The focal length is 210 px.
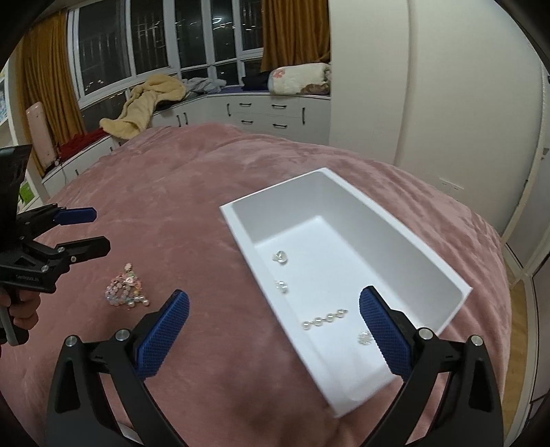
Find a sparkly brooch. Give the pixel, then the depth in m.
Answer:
(364, 337), 0.225 m

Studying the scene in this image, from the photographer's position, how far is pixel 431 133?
773 millimetres

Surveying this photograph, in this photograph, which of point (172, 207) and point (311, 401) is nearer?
point (311, 401)

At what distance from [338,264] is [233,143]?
552 millimetres

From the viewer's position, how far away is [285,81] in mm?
1246

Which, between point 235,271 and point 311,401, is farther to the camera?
point 235,271

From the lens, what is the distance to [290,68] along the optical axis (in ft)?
3.949

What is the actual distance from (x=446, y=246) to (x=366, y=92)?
2.815 feet

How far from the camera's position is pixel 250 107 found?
1605mm

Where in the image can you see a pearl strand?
[320,320]

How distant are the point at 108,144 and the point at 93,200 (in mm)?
1241

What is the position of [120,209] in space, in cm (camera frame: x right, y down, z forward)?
(-38.8, -4.7, 42.9)

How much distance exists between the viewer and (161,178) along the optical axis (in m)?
0.523

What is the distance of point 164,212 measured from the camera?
0.429 m

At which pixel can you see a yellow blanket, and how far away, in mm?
(144, 102), 1399 mm

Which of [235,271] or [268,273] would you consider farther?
[235,271]

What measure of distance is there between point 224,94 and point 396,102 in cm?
155.1

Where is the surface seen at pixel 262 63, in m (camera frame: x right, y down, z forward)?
(-0.128, -1.710, 1.704)

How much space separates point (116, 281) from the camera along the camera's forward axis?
30.3 centimetres

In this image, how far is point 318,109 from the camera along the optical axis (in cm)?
128.3
